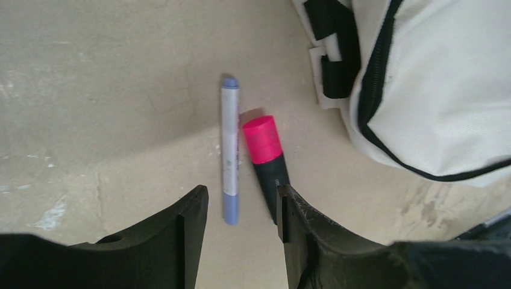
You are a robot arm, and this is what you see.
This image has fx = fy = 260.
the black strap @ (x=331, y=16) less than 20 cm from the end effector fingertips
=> Yep.
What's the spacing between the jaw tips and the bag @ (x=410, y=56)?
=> 13.8 cm.
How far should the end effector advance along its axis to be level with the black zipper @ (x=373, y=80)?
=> 5.1 cm.
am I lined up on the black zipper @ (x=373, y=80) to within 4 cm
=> Nope.
